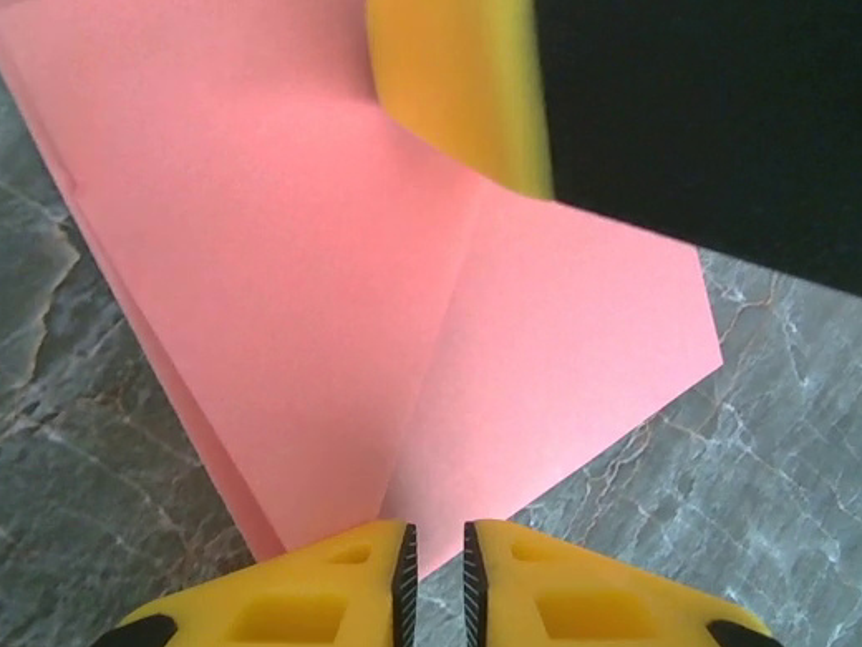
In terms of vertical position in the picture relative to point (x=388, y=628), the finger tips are further up.
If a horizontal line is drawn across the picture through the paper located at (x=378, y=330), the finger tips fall below it.
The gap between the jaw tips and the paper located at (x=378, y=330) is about 3.2 cm.
